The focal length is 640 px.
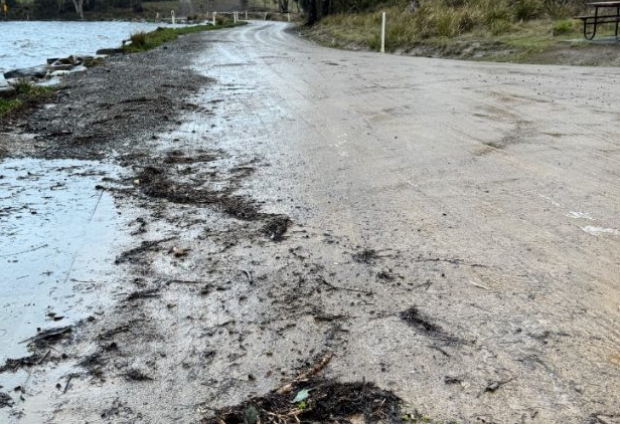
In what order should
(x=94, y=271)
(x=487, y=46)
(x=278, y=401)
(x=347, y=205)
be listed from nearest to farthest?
(x=278, y=401) < (x=94, y=271) < (x=347, y=205) < (x=487, y=46)

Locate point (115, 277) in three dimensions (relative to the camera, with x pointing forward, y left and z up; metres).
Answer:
(3.58, 1.11, -0.38)

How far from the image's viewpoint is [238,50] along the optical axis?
2111cm

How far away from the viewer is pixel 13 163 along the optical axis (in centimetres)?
646

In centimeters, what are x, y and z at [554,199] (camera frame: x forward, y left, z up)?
(463, -167, 9)

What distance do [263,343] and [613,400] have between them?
135 cm

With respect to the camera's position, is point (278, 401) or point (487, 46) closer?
point (278, 401)

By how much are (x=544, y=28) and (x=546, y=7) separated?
273 cm

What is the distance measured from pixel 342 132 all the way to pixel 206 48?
1639 cm

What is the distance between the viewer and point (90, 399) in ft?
8.08

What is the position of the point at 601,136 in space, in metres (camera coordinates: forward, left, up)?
(6.46, -2.78, 0.74)

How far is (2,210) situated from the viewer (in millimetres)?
4870

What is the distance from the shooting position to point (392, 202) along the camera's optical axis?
4.73 meters

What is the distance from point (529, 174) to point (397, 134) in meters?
1.98

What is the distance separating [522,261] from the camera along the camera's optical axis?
3.62 m

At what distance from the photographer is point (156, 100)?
9.99m

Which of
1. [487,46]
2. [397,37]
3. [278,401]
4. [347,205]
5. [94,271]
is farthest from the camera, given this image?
[397,37]

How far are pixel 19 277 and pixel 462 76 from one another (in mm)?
9823

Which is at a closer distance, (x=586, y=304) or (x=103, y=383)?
(x=103, y=383)

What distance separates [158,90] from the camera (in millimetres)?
11166

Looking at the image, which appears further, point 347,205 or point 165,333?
point 347,205

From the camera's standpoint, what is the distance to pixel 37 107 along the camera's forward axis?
9.96m

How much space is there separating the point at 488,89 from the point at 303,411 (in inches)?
335
